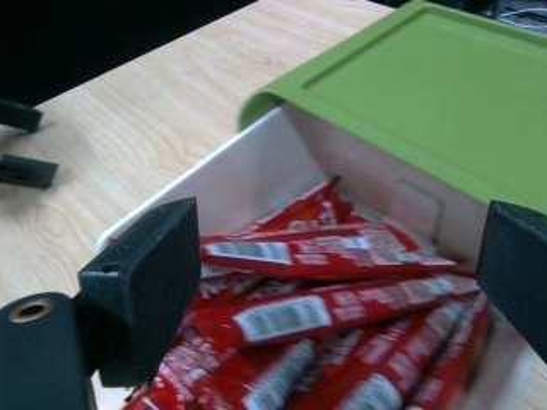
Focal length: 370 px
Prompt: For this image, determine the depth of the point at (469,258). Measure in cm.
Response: about 18.3 cm

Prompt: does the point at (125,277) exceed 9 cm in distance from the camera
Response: no

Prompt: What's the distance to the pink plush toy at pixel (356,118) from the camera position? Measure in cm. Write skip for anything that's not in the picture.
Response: skip

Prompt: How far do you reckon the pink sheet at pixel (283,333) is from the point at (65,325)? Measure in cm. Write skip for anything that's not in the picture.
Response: skip

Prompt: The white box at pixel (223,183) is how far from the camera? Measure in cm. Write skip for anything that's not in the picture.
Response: about 17.5 cm

